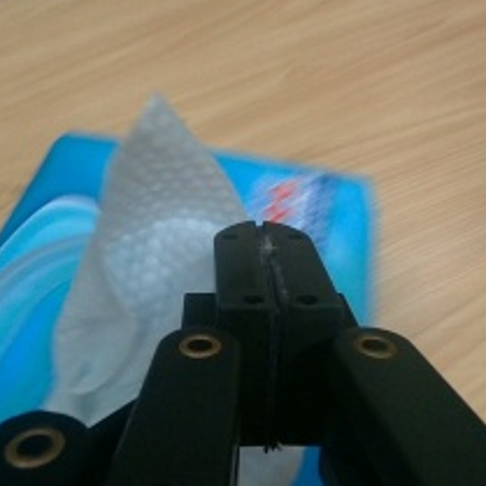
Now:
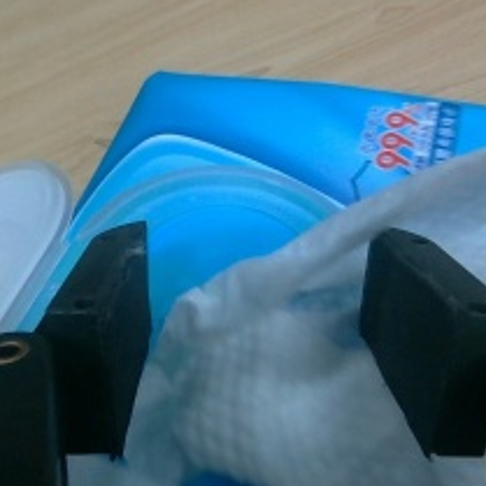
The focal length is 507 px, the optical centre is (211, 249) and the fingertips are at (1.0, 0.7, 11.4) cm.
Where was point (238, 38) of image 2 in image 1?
[156, 91]
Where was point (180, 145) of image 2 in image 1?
[80, 209]
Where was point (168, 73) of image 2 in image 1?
[77, 135]
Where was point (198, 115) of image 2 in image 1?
[99, 179]
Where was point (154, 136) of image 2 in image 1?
[58, 197]
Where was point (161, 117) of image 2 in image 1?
[66, 179]
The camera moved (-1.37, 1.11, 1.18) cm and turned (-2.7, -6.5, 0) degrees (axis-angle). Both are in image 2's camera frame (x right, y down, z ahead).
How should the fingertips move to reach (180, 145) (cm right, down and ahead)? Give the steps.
Match in image 1: (80, 209)
Lens distortion: small
Corrected for the turn = (80, 209) rotated by (2.7, 6.5, 0) degrees = (139, 186)
Shift in x = 139 - 180 = -41 px
Pixels from centre = 139 - 211 = -72 px
Depth = (focal length * move right - pixels from centre * move ahead) / shift = (507 * (-1.37) - (-72) * 1.18) / (-41) = (-694.59 - (-84.96)) / (-41) = -609.63 / (-41) = 14.9 cm
Right of the camera = (x - centre x) * depth / focal length = (180 - 211) * 14.9 / 507 = -0.9 cm
Down from the camera = (y - centre y) * depth / focal length = (145 - 249) * 14.9 / 507 = -3.1 cm
Offset = (right, down, depth) - fingertips = (-0.9, -3.1, 14.9) - (1.0, 0.7, 11.4) = (-1.9, -3.8, 3.5) cm
Between the fingers? no
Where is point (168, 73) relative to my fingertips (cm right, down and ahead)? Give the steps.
Match in image 1: (77, 135)
Lens distortion: small
Corrected for the turn = (77, 135) rotated by (2.7, 6.5, 0) degrees = (136, 113)
Shift in y = 113 - 73 = 40 px
Pixels from centre = 113 - 249 = -136 px
Depth = (focal length * move down - pixels from centre * move ahead) / shift = (507 * 1.11 - (-136) * 1.18) / 40 = (562.77 - (-160.48)) / 40 = 723.25 / 40 = 18.1 cm
Right of the camera = (x - centre x) * depth / focal length = (168 - 211) * 18.1 / 507 = -1.5 cm
Down from the camera = (y - centre y) * depth / focal length = (73 - 249) * 18.1 / 507 = -6.3 cm
Offset = (right, down, depth) - fingertips = (-1.5, -6.3, 18.1) - (1.0, 0.7, 11.4) = (-2.5, -7.0, 6.7) cm
Between the fingers? no
